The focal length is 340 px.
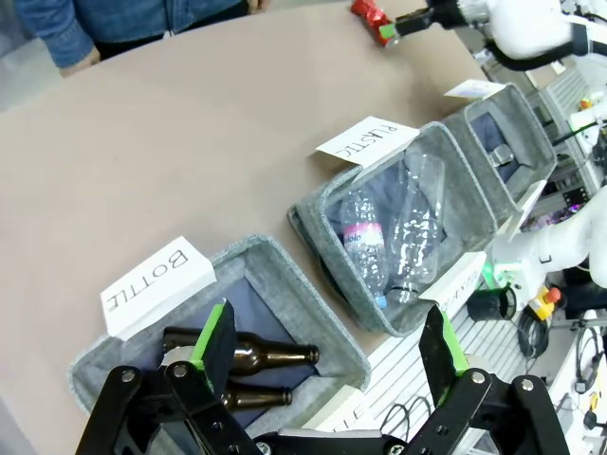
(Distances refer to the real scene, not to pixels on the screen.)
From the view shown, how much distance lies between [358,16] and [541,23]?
0.405 m

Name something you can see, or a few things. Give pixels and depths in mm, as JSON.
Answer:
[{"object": "BOTTLE basket", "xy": [285, 261], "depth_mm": 374}]

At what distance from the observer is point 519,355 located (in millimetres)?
812

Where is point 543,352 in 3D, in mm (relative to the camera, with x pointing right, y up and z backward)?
(720, -359, -812)

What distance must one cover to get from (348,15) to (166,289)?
0.639 m

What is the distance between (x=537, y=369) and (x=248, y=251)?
0.978 metres

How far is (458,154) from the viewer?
1.679ft

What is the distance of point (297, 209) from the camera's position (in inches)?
18.41

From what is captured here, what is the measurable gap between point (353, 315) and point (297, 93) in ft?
1.193

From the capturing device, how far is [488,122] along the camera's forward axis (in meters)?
0.710

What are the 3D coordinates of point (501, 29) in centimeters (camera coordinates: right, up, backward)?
(29.4, 30.2, -38.9)

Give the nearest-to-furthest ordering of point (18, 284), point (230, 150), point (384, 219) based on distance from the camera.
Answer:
1. point (18, 284)
2. point (230, 150)
3. point (384, 219)

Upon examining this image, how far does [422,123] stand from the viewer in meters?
0.630

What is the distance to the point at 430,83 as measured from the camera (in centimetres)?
66.8

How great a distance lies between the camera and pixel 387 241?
0.533 metres

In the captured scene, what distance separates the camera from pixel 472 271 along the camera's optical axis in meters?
0.478

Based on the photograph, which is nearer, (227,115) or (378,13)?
(227,115)

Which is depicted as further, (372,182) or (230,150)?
(372,182)
